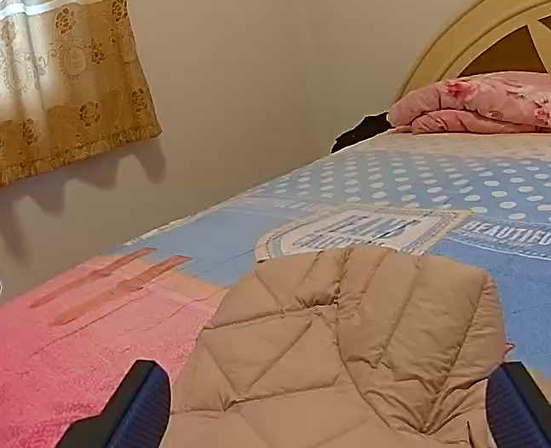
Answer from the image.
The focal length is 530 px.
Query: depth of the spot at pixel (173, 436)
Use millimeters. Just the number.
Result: 308
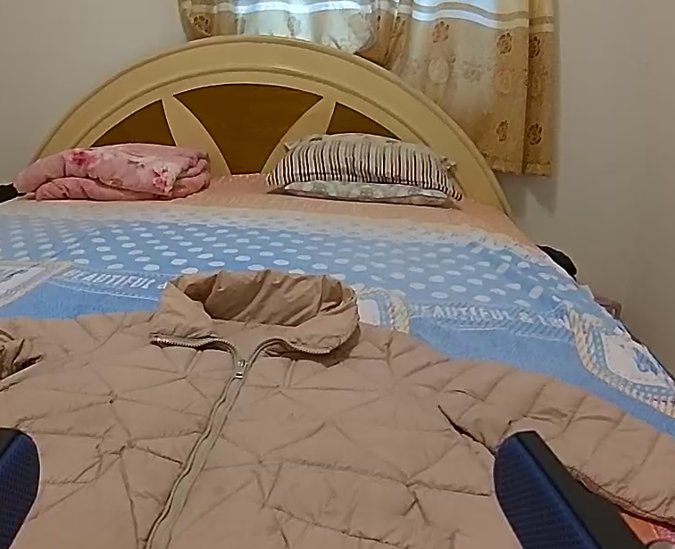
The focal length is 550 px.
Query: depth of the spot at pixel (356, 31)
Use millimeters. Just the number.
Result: 1870
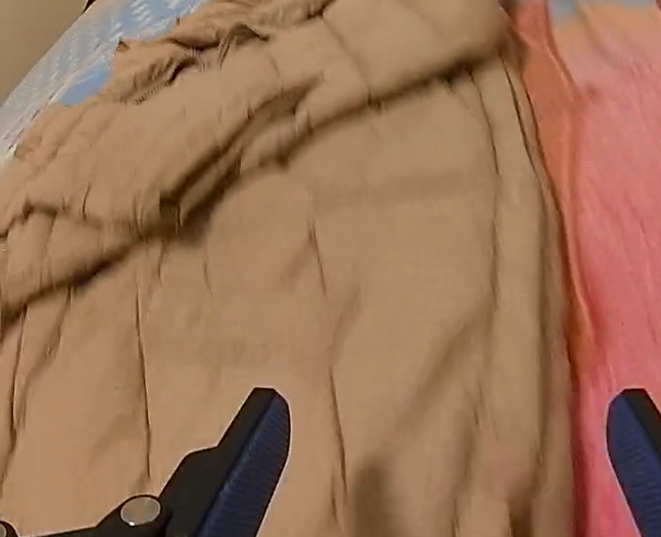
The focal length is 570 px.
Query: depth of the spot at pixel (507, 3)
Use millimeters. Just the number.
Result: 317
